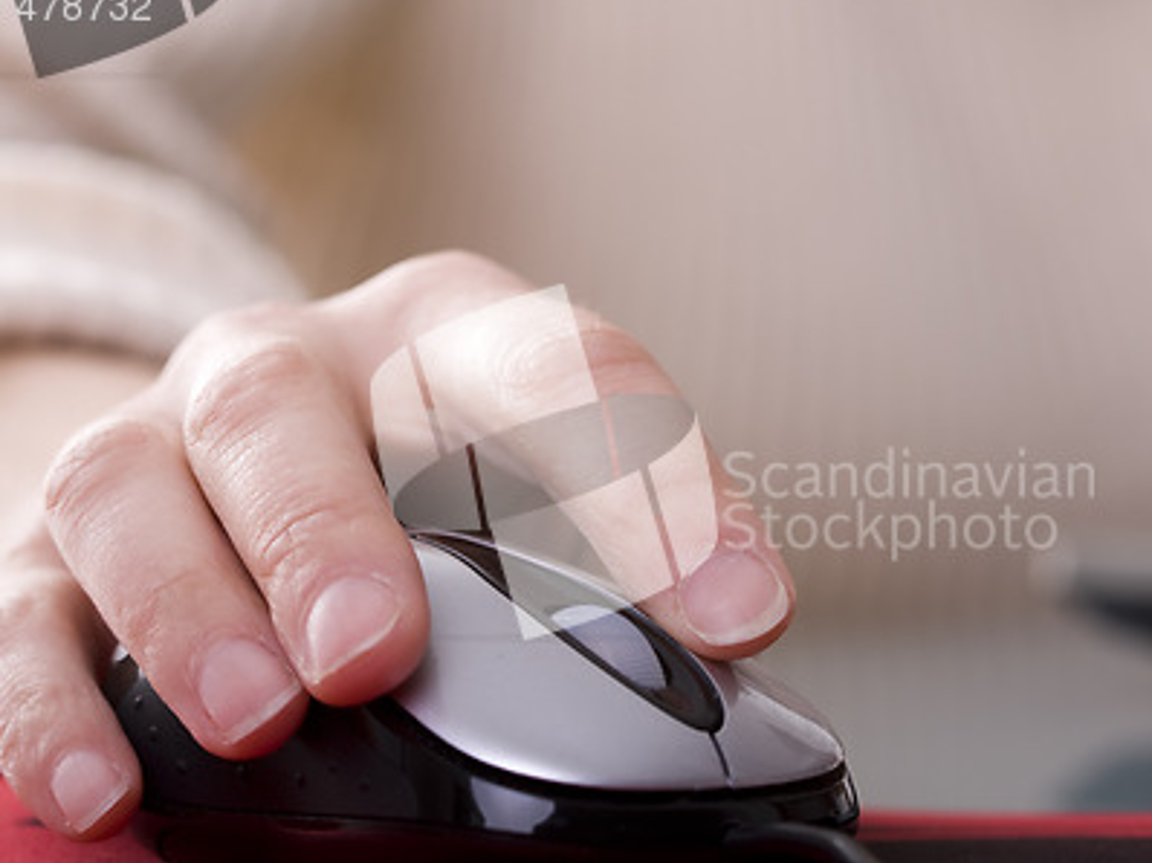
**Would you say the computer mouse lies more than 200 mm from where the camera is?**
Yes

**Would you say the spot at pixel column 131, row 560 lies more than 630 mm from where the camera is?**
No

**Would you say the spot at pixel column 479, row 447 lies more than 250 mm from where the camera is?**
Yes

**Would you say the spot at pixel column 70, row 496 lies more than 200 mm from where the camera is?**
Yes

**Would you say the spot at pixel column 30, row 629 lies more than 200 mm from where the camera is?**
Yes

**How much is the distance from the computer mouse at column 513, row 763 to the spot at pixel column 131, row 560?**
69 mm

